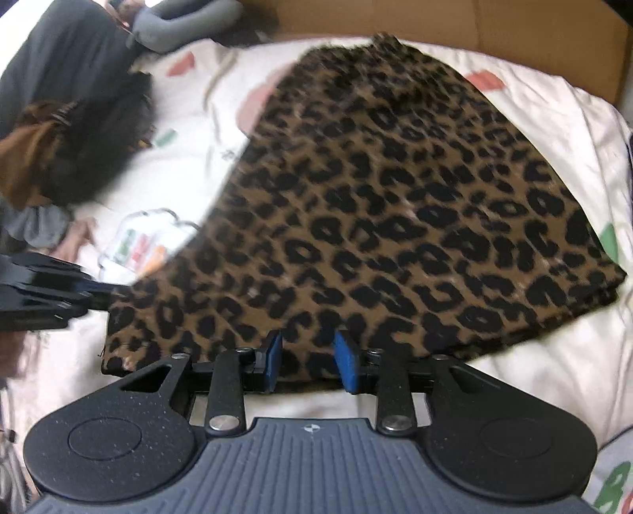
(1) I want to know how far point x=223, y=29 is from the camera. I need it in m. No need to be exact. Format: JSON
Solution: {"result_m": 0.50}
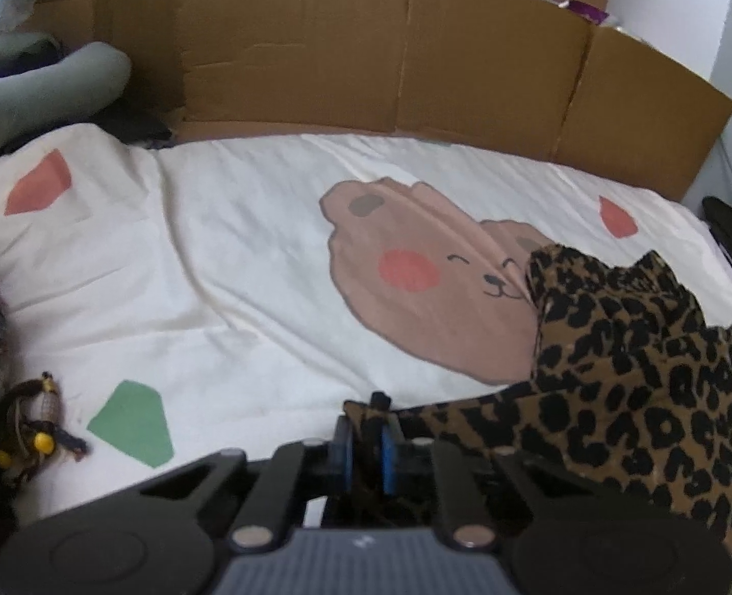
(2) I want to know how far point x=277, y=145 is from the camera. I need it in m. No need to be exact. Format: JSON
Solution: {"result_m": 0.34}
